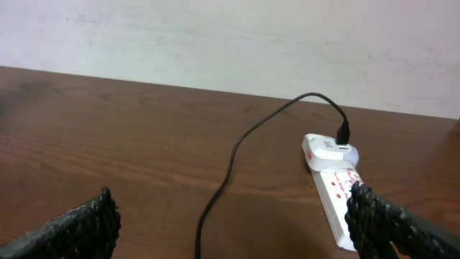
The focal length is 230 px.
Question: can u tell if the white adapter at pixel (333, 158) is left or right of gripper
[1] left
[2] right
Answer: 2

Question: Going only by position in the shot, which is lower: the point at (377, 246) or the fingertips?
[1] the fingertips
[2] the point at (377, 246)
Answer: 2

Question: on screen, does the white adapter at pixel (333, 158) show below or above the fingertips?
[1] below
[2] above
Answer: 2

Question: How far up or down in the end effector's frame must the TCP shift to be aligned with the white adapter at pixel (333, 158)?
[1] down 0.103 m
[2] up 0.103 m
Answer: 1

